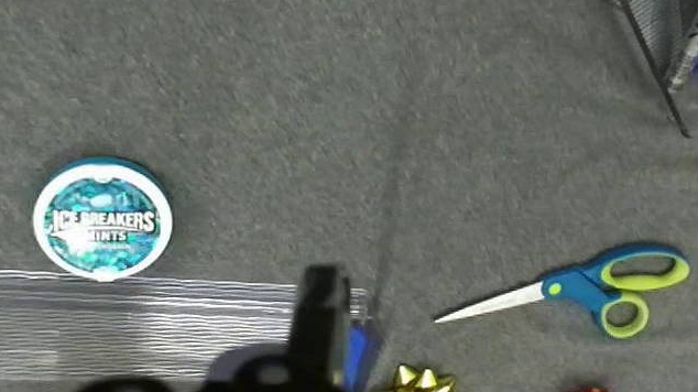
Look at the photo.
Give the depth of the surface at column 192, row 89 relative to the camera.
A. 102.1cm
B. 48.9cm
B
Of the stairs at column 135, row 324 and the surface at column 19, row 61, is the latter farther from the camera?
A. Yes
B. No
B
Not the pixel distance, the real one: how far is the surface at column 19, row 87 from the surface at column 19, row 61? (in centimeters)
1.5cm
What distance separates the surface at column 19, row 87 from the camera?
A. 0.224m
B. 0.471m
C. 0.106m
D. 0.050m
B
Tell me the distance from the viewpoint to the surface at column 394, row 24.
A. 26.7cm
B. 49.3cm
B
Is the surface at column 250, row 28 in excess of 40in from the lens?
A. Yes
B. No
B
